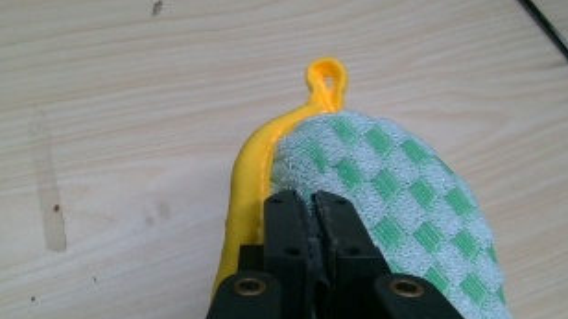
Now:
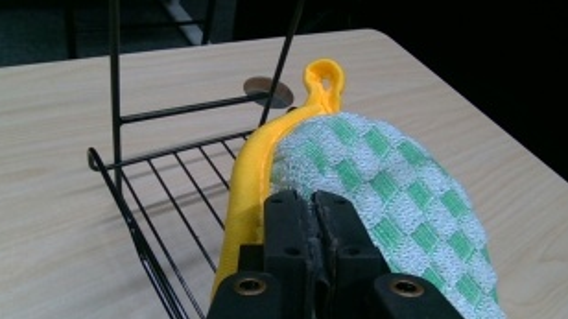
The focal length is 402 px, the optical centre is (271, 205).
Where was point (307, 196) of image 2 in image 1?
moved
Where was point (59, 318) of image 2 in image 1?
out of view
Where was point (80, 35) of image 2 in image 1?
out of view
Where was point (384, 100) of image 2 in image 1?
out of view
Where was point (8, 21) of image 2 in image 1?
out of view
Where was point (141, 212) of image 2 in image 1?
out of view
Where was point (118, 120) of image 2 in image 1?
out of view
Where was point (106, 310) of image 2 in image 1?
out of view
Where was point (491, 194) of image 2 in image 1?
out of view
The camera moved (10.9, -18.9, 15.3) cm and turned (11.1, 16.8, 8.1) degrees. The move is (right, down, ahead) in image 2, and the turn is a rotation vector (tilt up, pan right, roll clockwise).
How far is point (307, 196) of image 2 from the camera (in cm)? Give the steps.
Same point in image 1: it moved, so can't triangulate
Depth by eye ≈ 12.5 cm
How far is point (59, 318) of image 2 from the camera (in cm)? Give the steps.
Same point in image 1: out of view, so can't triangulate
Depth by eye ≈ 20.7 cm
